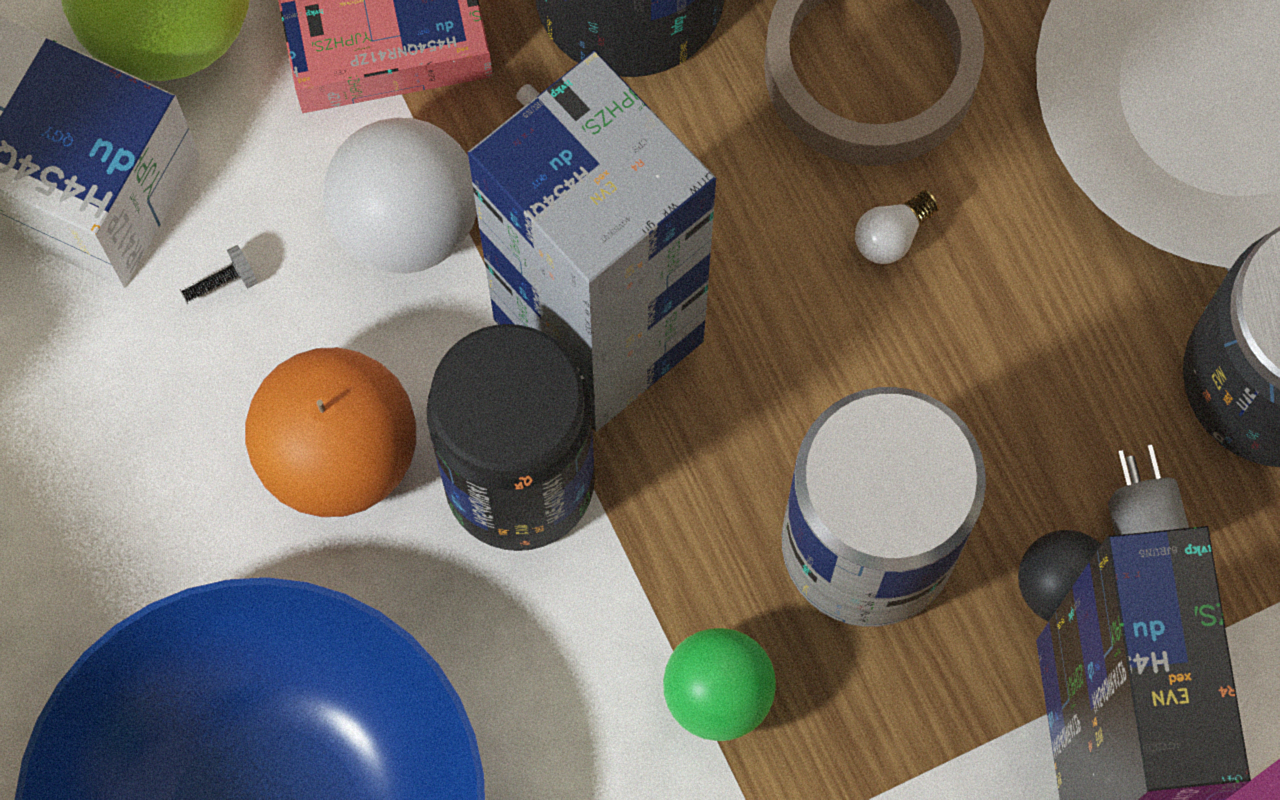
- Between the ball @ column 719, row 684 and the bolt @ column 223, row 276, what's the distance?
- 28.4 cm
- What's the camera's distance to the ball @ column 719, row 684?
- 109.7 cm
- Between the can @ column 881, row 505 and point column 464, row 134, how far is it?
- 28.5 cm
- The bolt @ column 223, row 276 — depth?
- 118.4 cm
- At what distance from the camera does the charger @ column 1145, row 500 appear?
- 113.0 cm
- Between point column 744, row 411 and the charger @ column 1145, row 500, what's the distance?
- 17.5 cm
- Judging from the image, how far is point column 627, row 321 from point column 464, row 147?
- 18.1 cm
- What depth would a depth sensor at the camera report for the can @ column 881, row 505?
- 105.2 cm
